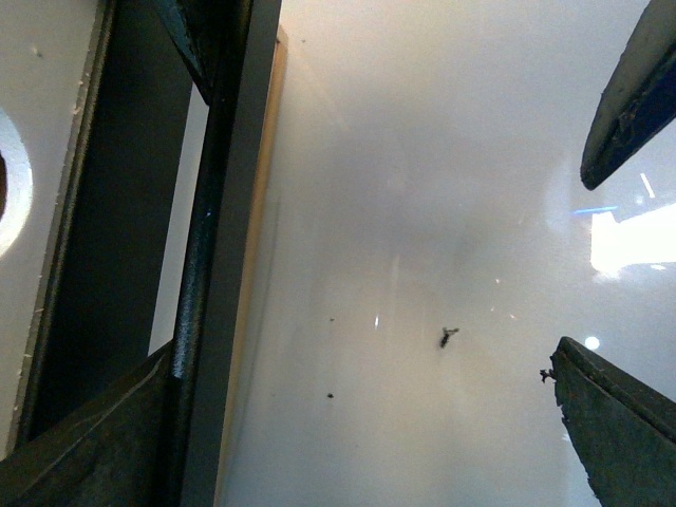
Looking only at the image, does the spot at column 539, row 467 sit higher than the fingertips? no
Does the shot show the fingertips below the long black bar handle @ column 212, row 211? yes
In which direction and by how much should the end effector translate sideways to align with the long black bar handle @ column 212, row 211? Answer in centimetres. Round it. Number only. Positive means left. 3
